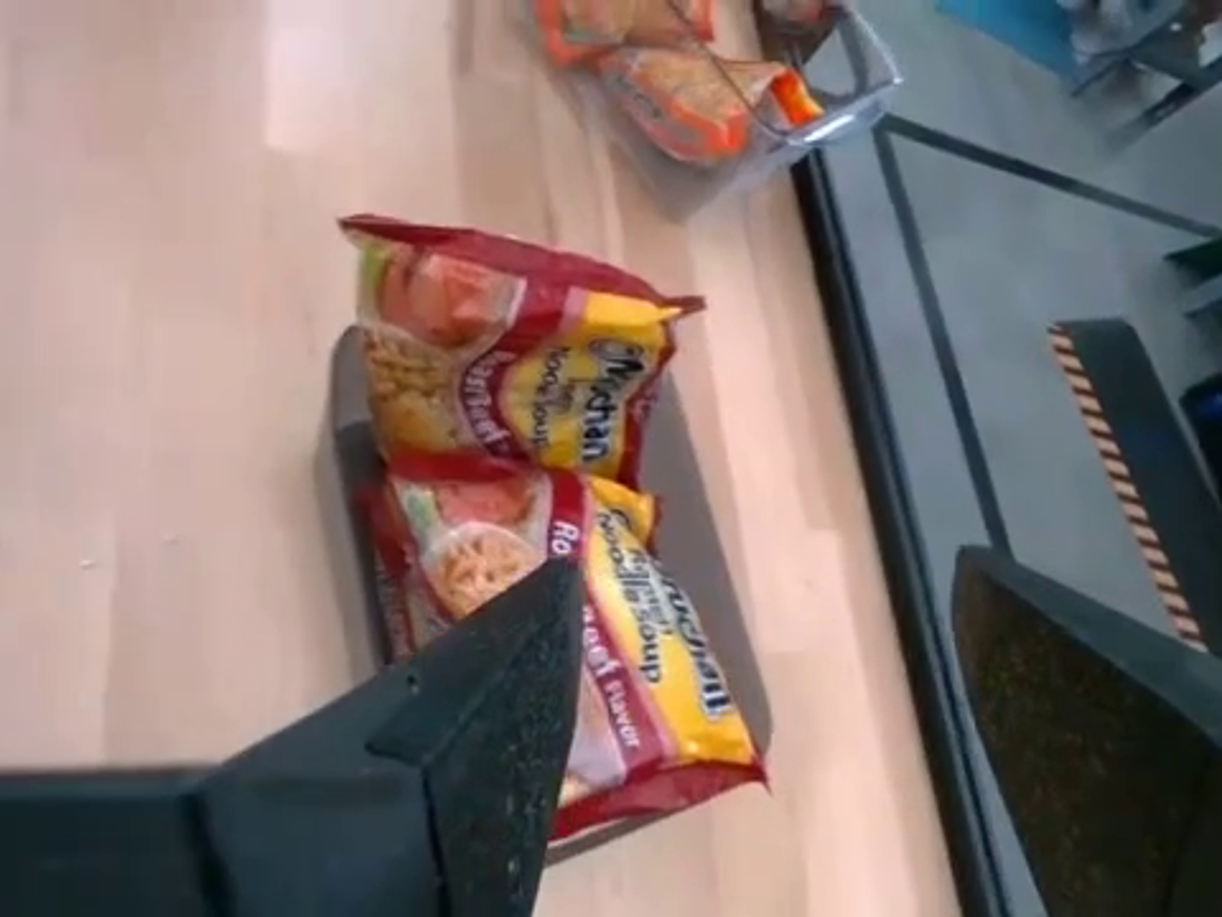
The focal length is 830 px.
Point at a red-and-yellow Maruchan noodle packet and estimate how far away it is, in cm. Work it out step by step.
Position in the image: (518, 334)
Endpoints: (362, 333), (660, 375)
Span in the image = sqrt((660 - 362)^2 + (375 - 333)^2) = 301 px
Actual span: about 10.4 cm
Distance = focal length * actual span / span in the image = 830 * 10.4 / 301 = 28.7 cm
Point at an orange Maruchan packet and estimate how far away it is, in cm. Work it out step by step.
Position in the image: (693, 98)
Endpoints: (611, 101), (814, 117)
Span in the image = sqrt((814 - 611)^2 + (117 - 101)^2) = 204 px
Actual span: about 12.2 cm
Distance = focal length * actual span / span in the image = 830 * 12.2 / 204 = 49.6 cm
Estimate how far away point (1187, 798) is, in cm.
6.3
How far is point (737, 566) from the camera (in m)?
0.444
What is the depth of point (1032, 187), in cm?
260.2
